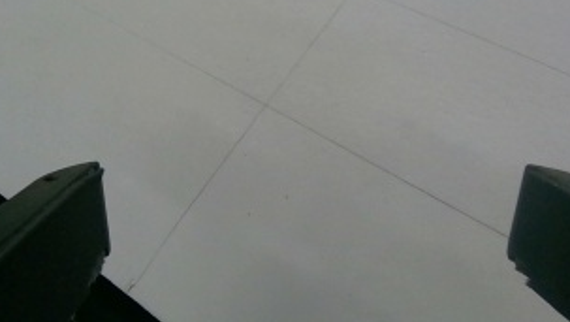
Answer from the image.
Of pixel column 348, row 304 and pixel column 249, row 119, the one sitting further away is pixel column 249, row 119.
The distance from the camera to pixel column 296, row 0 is 9.2 inches.
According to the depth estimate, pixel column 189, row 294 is 6.9 inches from the camera.
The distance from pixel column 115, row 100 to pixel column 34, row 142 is 1.8 inches.
